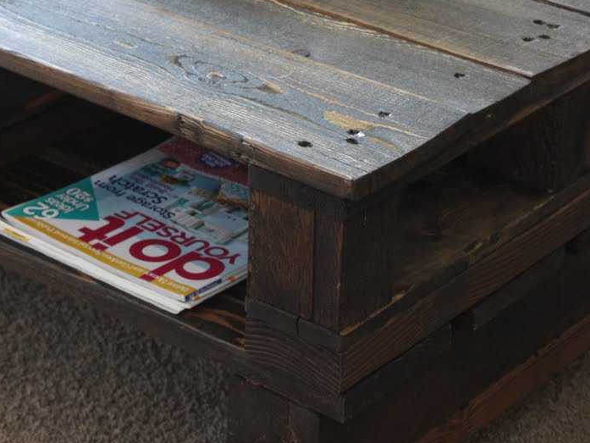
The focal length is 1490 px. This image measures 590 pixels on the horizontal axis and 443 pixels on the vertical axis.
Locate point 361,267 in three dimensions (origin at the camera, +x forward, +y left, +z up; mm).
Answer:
(985, -43, -30)

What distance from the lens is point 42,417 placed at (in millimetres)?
1288

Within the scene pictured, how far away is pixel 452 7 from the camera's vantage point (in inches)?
45.4

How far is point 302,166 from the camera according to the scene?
929 mm

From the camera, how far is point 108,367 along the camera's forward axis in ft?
4.44

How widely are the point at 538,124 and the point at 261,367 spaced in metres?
0.29

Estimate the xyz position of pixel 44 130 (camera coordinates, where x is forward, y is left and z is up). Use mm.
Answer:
(1318, 223, 81)

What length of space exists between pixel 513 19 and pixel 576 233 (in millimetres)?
190

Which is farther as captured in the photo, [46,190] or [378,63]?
[46,190]

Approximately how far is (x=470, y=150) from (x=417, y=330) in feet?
0.65

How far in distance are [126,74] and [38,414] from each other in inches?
15.5

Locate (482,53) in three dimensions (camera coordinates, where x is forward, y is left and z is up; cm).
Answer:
(108, -13, 12)

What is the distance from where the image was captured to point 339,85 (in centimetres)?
103

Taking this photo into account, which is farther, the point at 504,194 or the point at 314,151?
the point at 504,194

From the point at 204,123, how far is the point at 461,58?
0.21m

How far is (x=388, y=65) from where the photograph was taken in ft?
3.47

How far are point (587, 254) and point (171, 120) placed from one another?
44 cm

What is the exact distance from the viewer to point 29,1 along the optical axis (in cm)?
113

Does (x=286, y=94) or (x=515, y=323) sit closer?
(x=286, y=94)

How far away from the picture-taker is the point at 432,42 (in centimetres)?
109

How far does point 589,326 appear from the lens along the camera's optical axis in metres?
1.32
